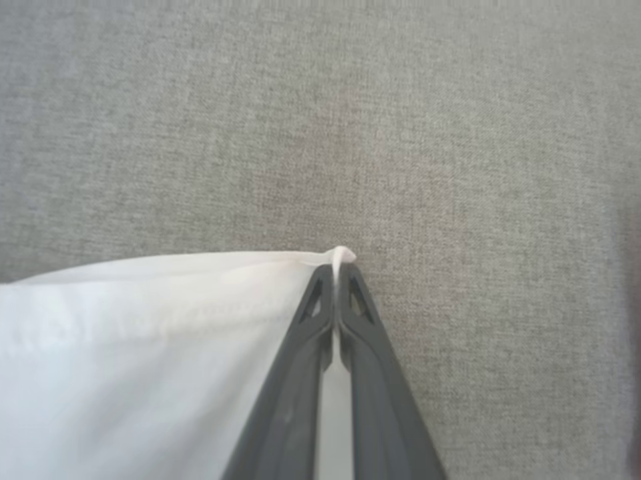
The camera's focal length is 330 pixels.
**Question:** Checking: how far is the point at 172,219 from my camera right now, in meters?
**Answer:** 0.103 meters

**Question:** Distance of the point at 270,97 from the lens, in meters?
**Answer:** 0.116 meters

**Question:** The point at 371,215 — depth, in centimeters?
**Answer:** 10.7 centimeters

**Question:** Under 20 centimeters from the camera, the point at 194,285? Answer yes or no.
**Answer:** yes

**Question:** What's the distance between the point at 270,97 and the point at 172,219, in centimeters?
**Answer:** 5.1 centimeters

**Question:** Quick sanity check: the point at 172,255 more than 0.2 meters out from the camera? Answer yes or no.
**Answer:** no

